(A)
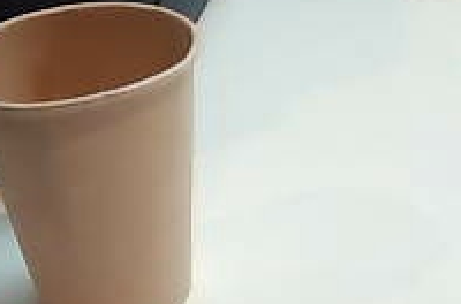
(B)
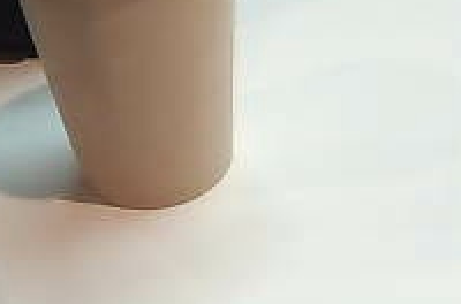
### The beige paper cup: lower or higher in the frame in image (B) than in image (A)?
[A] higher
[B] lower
A

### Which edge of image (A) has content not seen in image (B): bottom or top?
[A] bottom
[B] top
B

